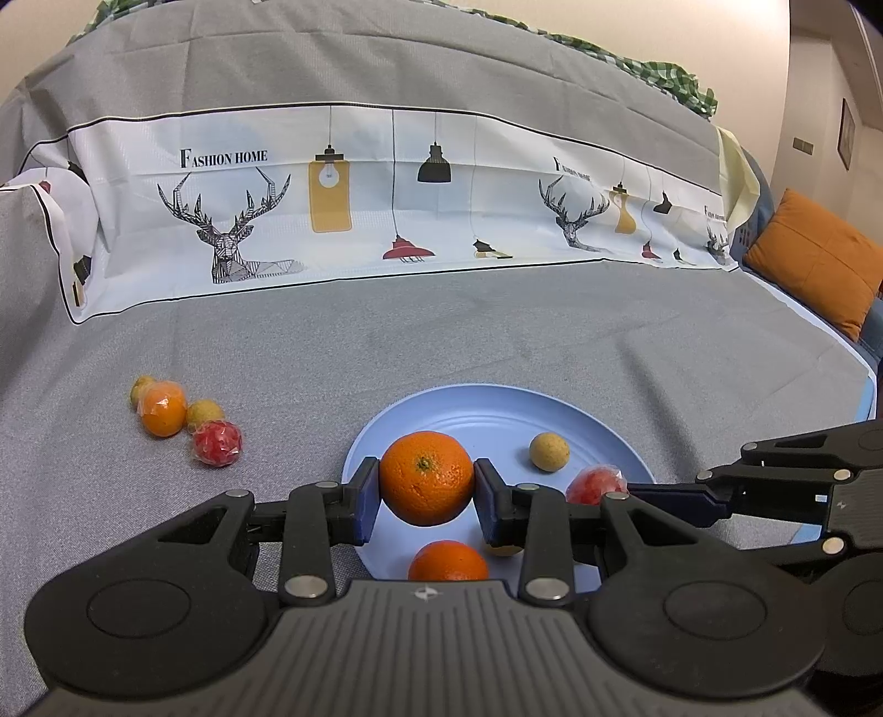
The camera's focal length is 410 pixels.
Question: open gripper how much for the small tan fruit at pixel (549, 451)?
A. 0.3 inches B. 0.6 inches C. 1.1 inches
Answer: C. 1.1 inches

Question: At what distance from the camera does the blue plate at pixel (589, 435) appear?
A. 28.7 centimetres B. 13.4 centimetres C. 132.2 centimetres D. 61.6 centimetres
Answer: A. 28.7 centimetres

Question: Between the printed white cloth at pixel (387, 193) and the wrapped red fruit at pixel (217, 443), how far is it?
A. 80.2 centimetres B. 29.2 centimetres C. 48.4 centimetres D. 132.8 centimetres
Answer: C. 48.4 centimetres

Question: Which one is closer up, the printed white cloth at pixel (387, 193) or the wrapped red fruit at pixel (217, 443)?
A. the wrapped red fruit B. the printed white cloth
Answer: A. the wrapped red fruit

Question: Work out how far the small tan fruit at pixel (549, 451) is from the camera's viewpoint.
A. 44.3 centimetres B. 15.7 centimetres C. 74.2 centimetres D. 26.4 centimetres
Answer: D. 26.4 centimetres

